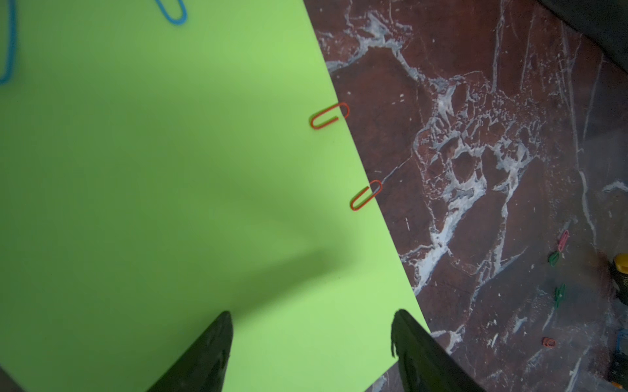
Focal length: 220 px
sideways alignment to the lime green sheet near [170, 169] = Left by 2.2 inches.
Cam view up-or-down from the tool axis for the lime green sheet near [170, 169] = Up.
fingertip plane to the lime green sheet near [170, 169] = 0.7 inches.
